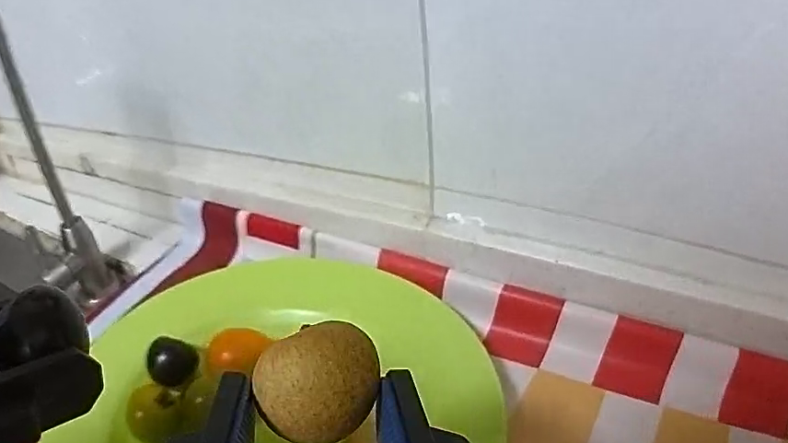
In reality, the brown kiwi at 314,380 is 1 in wide.
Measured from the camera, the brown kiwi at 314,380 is 4 in away.
